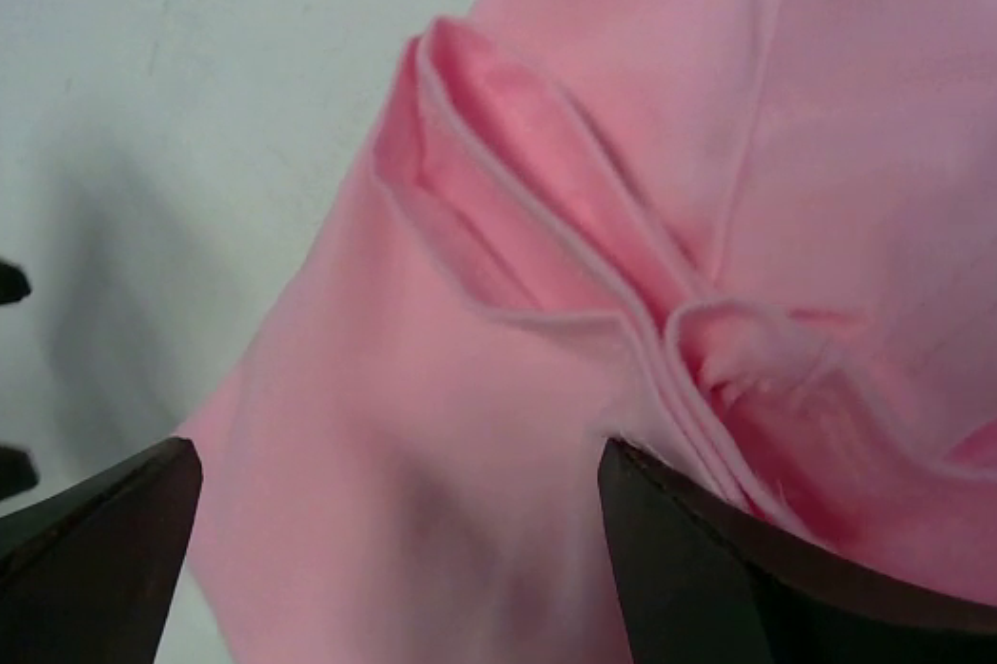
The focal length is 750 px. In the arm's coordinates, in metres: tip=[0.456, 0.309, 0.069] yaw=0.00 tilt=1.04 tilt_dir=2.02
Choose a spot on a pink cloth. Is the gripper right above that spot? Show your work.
Pink cloth: at (693, 200)
Spot straight below the gripper: (506, 441)
Gap right in the picture ≈ 0.045 m
Gap up in the picture ≈ 0.054 m
Picture right, in the arm's axes = (cos(yaw), sin(yaw)) = (cos(0.00), sin(0.00)) = (1.000, 0.000)
Picture up, in the arm's axes = (-sin(yaw), cos(yaw)) = (0.000, 1.000)
Move = gap right * picture right + gap up * picture up = 0.045 * (1.000, 0.000) + 0.054 * (0.000, 1.000) = (0.045, 0.054) m
Goal = tip + move = (0.456, 0.309) + (0.045, 0.054) = (0.501, 0.363) m
Distance to move = sqrt(0.045^2 + 0.054^2) = 0.070 m
Lined up (within 0.02 m)? 0.070 >= 0.02, so no
